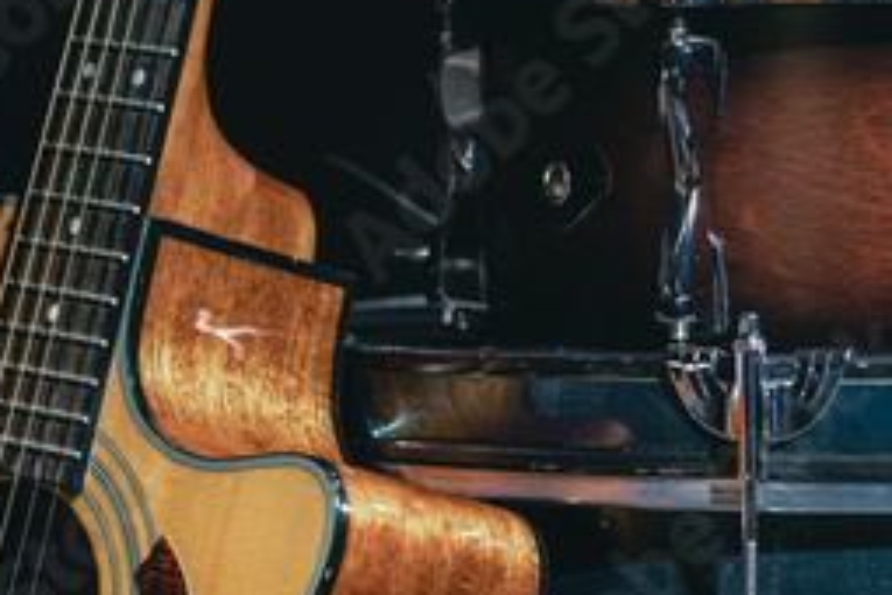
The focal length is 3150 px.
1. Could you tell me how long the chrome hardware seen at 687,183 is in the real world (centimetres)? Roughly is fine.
11
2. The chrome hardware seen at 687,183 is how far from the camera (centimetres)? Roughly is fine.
109
